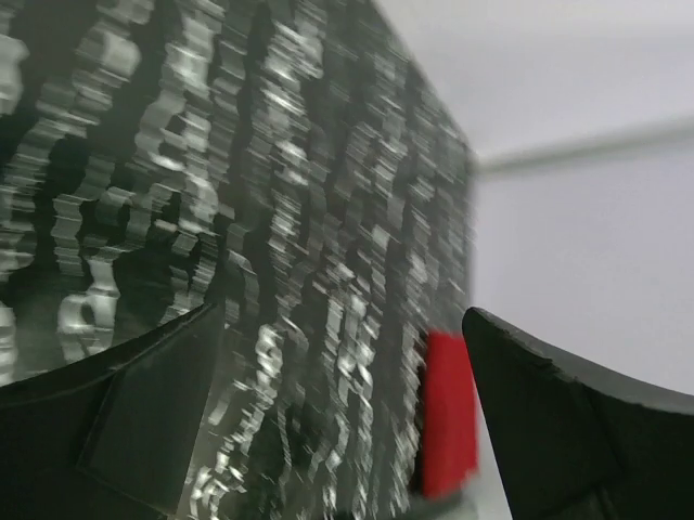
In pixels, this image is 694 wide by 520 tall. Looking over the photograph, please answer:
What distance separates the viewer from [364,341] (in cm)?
51.9

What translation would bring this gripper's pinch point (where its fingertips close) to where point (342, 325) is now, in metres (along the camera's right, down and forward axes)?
(-0.006, 0.051, 0.333)

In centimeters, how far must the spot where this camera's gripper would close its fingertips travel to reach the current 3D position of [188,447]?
6.3

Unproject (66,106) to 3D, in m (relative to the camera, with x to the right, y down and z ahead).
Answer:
(-0.174, -0.097, 0.258)

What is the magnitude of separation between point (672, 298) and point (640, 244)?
4.50 inches

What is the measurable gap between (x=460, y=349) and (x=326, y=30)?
0.53 m

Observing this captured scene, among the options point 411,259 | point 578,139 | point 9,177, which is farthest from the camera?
point 578,139

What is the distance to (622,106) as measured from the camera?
0.76 metres

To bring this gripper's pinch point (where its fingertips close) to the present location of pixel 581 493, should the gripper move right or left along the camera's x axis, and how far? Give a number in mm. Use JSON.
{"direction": "right", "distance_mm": 45}

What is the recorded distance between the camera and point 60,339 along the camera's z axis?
9.73 inches

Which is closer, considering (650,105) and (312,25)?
(312,25)

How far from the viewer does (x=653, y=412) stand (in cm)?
6.3

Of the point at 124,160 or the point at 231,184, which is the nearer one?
the point at 124,160

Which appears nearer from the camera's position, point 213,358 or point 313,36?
point 213,358

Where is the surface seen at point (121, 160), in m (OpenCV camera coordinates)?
(-0.154, -0.070, 0.285)

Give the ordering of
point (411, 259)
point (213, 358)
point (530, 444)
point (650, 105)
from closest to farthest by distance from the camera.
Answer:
point (530, 444)
point (213, 358)
point (411, 259)
point (650, 105)

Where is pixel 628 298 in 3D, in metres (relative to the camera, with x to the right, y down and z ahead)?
(0.527, 0.065, 0.788)

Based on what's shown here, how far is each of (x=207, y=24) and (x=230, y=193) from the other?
0.467 feet

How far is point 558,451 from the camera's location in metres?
0.09

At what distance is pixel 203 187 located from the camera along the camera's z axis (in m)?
0.34

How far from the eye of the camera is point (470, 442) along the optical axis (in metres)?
0.76

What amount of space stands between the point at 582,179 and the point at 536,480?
0.94 m

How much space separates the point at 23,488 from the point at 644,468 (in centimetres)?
9.3

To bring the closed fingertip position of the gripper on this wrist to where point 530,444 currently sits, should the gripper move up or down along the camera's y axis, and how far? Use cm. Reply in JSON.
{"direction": "down", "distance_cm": 2.4}

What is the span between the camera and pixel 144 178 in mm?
297

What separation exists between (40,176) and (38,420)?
23.7cm

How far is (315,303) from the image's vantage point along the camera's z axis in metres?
0.45
